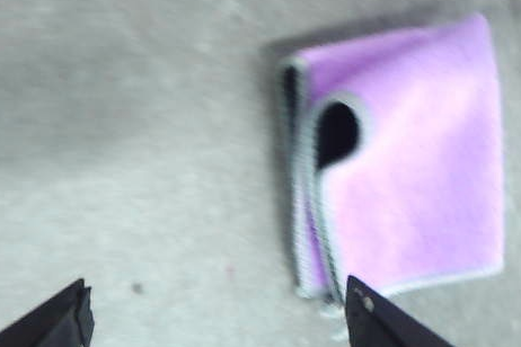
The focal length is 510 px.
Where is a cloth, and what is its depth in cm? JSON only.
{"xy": [391, 115], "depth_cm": 24.8}
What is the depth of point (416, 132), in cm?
25.9
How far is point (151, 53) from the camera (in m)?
0.212
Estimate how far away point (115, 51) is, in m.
0.206
